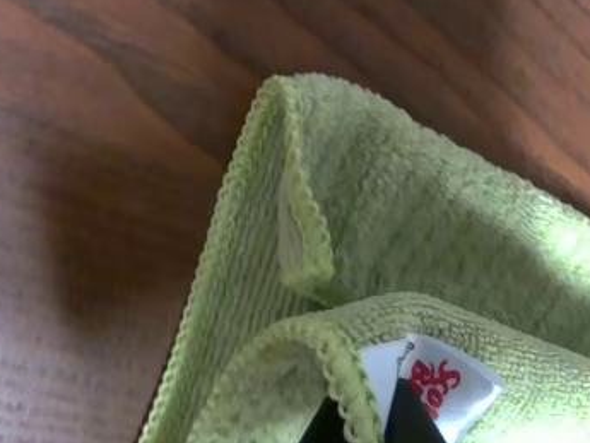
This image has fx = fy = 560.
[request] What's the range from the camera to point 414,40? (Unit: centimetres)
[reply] 12.8 cm
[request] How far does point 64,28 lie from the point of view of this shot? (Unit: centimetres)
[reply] 10.1 cm
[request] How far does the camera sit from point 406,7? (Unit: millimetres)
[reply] 125 mm
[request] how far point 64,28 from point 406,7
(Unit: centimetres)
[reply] 7.2 cm
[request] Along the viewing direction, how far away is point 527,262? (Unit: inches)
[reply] 6.0 in
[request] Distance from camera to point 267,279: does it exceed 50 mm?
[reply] yes
